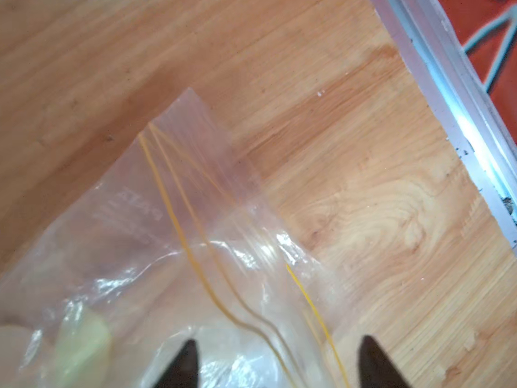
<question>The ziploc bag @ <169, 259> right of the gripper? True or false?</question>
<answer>false</answer>
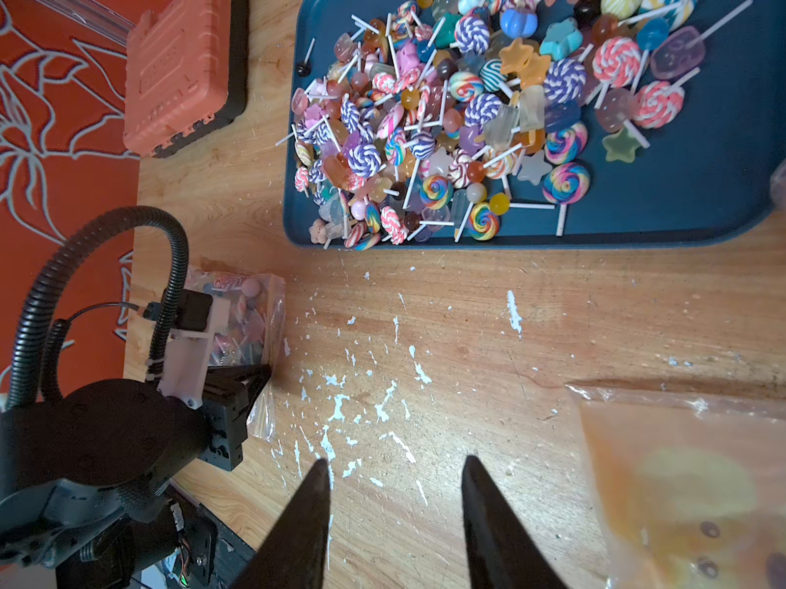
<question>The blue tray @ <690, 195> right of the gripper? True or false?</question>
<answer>true</answer>
